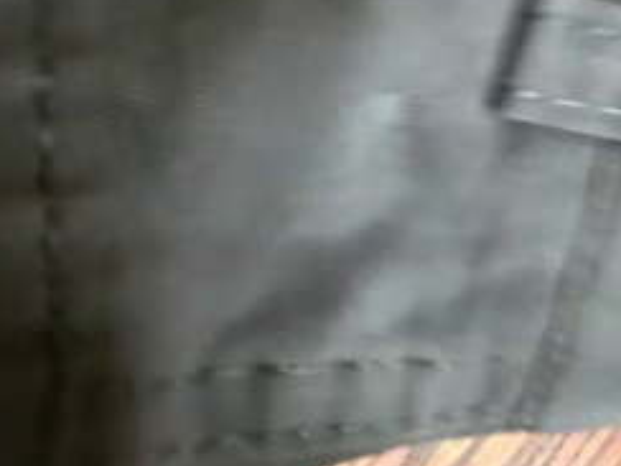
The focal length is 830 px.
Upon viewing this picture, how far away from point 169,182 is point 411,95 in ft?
0.106

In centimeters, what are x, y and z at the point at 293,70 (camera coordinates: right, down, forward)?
(-0.2, -1.9, 9.9)

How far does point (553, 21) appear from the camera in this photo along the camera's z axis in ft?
0.359

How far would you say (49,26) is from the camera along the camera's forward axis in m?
0.088

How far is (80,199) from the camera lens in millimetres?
95

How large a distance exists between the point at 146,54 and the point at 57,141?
0.013 m

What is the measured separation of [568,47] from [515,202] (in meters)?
0.023

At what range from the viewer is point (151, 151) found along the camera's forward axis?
0.314 ft

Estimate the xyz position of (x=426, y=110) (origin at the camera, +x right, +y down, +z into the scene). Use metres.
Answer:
(0.015, -0.016, 0.107)

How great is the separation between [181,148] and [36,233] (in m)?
0.018

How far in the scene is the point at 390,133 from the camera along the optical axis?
0.350ft

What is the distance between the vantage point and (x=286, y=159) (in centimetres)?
10.2

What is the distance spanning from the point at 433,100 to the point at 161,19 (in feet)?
0.118

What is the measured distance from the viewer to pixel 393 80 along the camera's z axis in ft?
0.343

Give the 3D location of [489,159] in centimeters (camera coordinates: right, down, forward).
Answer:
(2.5, -1.0, 11.3)

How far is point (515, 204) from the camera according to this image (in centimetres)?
11.8

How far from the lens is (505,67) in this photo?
0.109 metres

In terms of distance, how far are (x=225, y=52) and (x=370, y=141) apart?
2.2cm
